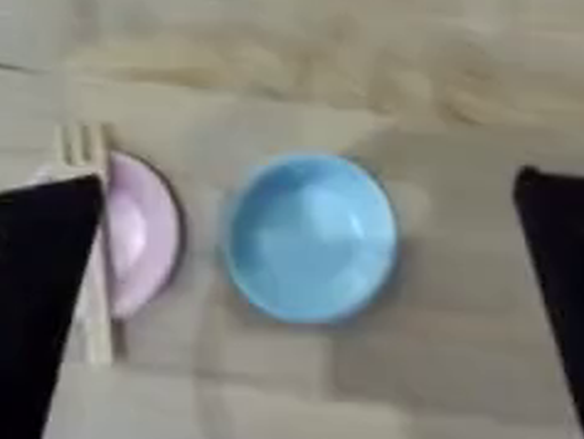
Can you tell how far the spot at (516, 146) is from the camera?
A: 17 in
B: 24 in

A

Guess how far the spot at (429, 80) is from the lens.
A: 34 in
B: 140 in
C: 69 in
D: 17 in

D

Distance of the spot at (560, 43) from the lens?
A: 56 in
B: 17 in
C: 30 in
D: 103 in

B

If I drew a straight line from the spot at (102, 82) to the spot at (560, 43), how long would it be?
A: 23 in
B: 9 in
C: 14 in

B

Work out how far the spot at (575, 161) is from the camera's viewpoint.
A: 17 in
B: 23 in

A

